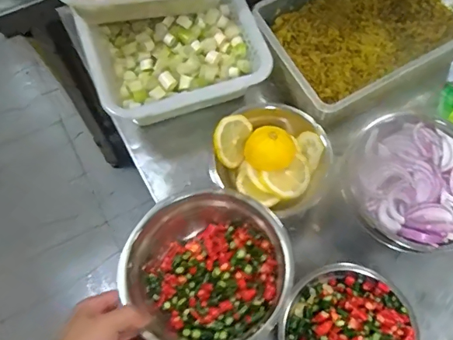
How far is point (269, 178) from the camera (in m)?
0.617
